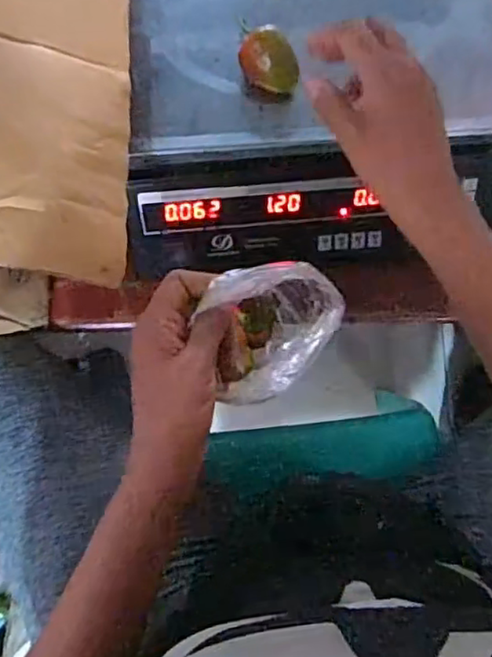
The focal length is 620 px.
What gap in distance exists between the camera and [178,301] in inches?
15.50

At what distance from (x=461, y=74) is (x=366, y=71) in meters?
0.20

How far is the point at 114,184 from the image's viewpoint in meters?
0.45

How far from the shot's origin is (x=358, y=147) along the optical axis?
381 mm

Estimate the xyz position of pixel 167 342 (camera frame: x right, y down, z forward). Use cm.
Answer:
(-4.8, 0.8, 38.2)

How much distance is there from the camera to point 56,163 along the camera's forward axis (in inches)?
16.36

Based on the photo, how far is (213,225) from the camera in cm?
56.7

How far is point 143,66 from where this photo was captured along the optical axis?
1.707 feet

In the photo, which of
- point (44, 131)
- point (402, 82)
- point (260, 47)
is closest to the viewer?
point (402, 82)

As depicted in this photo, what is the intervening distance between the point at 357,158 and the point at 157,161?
22.0 centimetres

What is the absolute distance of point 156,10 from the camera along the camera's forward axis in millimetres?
524

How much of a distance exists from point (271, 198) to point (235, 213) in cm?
3.5

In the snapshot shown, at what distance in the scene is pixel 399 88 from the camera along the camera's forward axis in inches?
14.64

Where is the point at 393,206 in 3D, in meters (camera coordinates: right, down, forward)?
(0.092, -0.077, 0.383)

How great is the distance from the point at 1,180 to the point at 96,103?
4.08 inches

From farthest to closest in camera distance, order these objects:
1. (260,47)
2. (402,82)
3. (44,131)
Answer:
(260,47)
(44,131)
(402,82)

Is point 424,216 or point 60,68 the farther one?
point 60,68

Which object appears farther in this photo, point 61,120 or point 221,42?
point 221,42

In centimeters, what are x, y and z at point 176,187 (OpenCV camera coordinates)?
(-6.2, -12.5, 54.9)

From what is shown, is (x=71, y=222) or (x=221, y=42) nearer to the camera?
(x=71, y=222)

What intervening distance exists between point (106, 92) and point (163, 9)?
0.12 meters

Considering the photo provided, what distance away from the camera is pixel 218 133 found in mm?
539

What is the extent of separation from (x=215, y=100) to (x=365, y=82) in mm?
190
